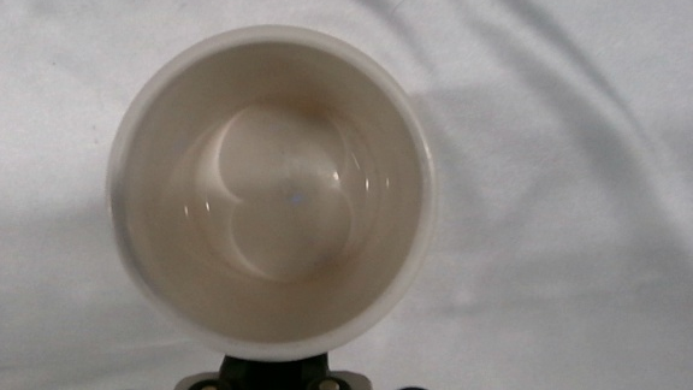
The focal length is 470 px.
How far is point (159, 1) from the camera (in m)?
0.27
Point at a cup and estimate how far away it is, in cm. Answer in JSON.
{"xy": [272, 183], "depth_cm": 20.6}
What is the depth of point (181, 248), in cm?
17.4
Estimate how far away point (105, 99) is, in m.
0.28
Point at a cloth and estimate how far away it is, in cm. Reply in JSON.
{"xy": [528, 15], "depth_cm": 25.2}
